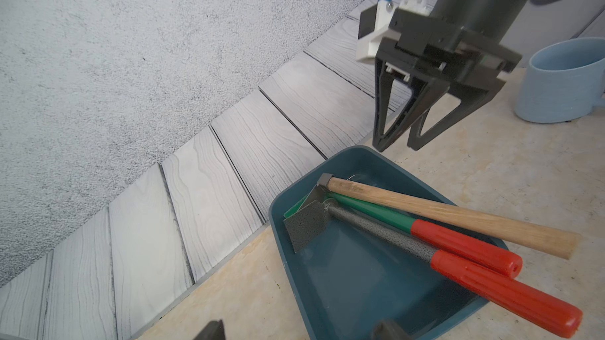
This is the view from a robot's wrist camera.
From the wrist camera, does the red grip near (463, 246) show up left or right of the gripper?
right
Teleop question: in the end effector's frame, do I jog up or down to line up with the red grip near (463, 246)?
down
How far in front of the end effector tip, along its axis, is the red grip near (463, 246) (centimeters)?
12.6
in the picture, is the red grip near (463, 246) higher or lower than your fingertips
higher
